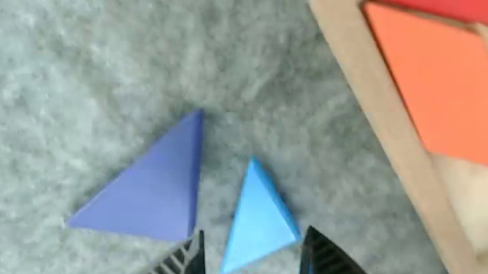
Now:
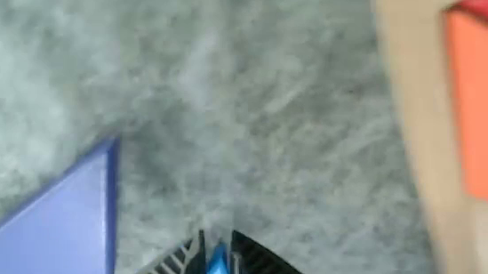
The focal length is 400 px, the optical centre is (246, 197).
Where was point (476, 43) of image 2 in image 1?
[392, 22]
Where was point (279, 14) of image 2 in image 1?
[245, 27]
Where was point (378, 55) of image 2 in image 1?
[325, 47]
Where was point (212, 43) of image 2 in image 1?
[201, 54]
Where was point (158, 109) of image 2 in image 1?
[168, 108]
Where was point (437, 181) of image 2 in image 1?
[396, 141]
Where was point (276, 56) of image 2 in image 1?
[247, 57]
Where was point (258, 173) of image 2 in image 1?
[249, 153]
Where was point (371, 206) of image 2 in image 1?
[349, 175]
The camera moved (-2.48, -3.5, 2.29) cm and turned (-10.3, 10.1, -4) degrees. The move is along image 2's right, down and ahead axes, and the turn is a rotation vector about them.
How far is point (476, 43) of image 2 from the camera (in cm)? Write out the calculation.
In image 1: (392, 22)
Lens distortion: small
With the camera's turn undone = (392, 22) rotated by (10.3, -10.1, 4) degrees = (341, -51)
Disparity in x = 341 − 476 = -135 px
Pixels from centre = 341 − 246 = 95 px
Depth = (focal length × move right − pixels from centre × move ahead) ÷ disparity = (400 × (-2.48) − 95 × 2.29) ÷ (-135) = (-992 − 217.55) ÷ (-135) = -1209.55 ÷ (-135) = 9.0 cm
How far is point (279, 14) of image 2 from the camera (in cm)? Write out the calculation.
In image 1: (245, 27)
Lens distortion: small
With the camera's turn undone = (245, 27) rotated by (10.3, -10.1, 4) degrees = (186, -72)
Disparity in x = 186 − 279 = -93 px
Pixels from centre = 186 − 246 = -60 px
Depth = (focal length × move right − pixels from centre × move ahead) ÷ disparity = (400 × (-2.48) − (-60) × 2.29) ÷ (-93) = (-992 − (-137.4)) ÷ (-93) = -854.6 ÷ (-93) = 9.2 cm
